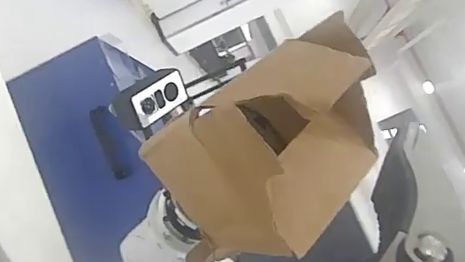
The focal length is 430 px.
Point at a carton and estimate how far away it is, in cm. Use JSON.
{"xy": [262, 163], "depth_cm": 20.2}
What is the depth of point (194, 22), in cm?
669.7
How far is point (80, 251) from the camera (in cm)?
74.2
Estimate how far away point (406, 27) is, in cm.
795.3
